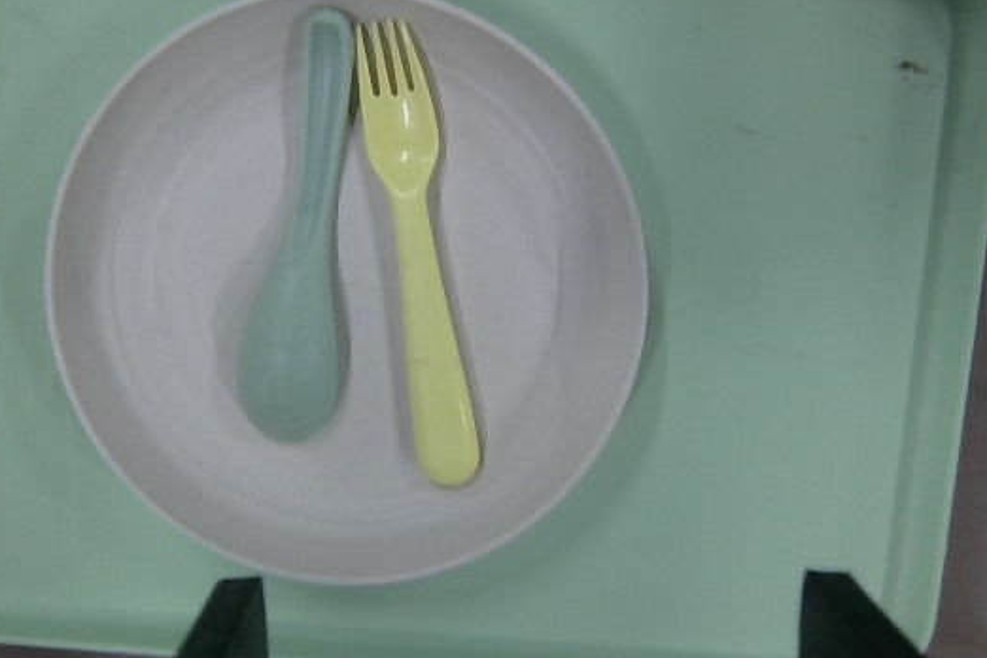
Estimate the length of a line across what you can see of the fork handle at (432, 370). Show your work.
Actual size ~ 10.5 cm
Edges: (397, 196), (455, 484)
Size in pixels = sqrt((455 - 397)**2 + (484 - 196)**2) = 294 px
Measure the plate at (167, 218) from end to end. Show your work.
Actual size ~ 20.5 cm
Edges: (107, 103), (589, 465)
Size in pixels = sqrt((589 - 107)**2 + (465 - 103)**2) = 603 px
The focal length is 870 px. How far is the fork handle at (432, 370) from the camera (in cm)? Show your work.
Distance from the camera = focal length * actual size / size in pixels = 870 * 10.5 / 294 = 31.1 cm
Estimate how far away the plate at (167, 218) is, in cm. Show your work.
Distance from the camera = focal length * actual size / size in pixels = 870 * 20.5 / 603 = 29.6 cm
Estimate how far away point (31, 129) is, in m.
0.311
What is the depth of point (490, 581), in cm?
32.9
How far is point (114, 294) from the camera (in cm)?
31.0
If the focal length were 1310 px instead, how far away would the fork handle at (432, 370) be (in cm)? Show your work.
Distance from the camera = focal length * actual size / size in pixels = 1310 * 10.5 / 294 = 46.8 cm
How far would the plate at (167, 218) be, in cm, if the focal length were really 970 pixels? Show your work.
Distance from the camera = focal length * actual size / size in pixels = 970 * 20.5 / 603 = 33.0 cm
